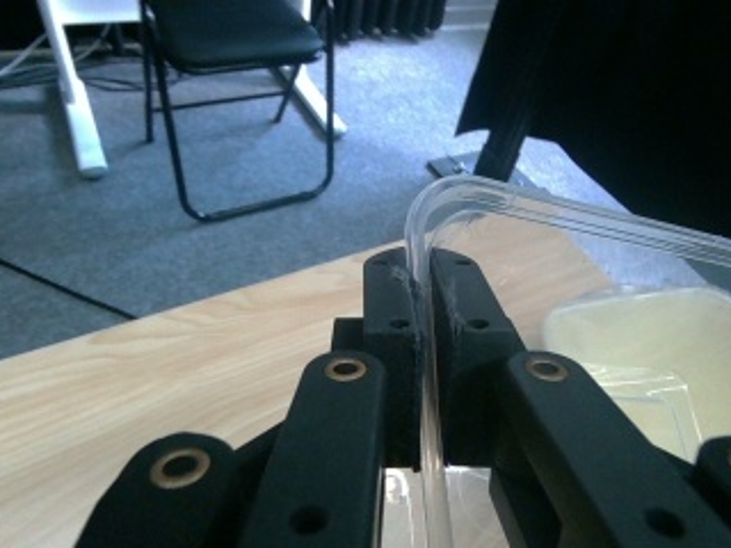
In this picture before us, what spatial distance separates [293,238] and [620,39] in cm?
100.5

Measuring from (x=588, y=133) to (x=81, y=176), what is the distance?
1.435 metres

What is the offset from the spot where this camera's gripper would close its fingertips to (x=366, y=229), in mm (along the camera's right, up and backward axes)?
(-8, 130, -1259)

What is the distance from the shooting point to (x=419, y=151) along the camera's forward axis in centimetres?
165.9

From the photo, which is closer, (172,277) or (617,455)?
(617,455)

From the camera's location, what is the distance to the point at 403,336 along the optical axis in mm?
80

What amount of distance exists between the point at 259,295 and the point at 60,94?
1.537 meters

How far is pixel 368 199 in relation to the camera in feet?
4.775

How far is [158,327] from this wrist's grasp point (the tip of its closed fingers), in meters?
0.335

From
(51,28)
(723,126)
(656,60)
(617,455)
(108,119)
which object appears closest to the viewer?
(617,455)

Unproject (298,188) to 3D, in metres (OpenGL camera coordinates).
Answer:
(-0.195, 0.249, -1.438)

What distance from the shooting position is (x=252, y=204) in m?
1.338

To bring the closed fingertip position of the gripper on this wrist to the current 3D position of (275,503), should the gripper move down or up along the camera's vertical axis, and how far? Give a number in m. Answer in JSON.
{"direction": "down", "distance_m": 0.017}

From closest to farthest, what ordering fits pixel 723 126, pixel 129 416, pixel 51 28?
pixel 129 416
pixel 723 126
pixel 51 28

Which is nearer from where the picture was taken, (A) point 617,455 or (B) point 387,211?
(A) point 617,455

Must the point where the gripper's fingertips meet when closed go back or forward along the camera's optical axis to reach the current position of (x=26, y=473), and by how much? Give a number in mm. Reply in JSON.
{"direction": "forward", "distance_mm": 198}

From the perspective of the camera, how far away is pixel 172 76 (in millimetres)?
1702

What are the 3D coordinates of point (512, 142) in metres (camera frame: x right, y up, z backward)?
(0.435, 0.388, -1.456)

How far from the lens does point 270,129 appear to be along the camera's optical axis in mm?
1607

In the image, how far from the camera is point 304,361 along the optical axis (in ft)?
1.304

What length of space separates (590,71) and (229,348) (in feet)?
4.478

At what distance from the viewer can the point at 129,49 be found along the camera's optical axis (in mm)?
1753

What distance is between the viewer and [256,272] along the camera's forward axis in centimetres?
121.2

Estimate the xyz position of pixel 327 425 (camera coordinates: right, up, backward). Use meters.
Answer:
(-0.005, -0.019, -0.062)

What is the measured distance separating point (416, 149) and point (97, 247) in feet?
3.336

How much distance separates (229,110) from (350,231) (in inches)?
25.91

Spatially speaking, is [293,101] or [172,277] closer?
[172,277]
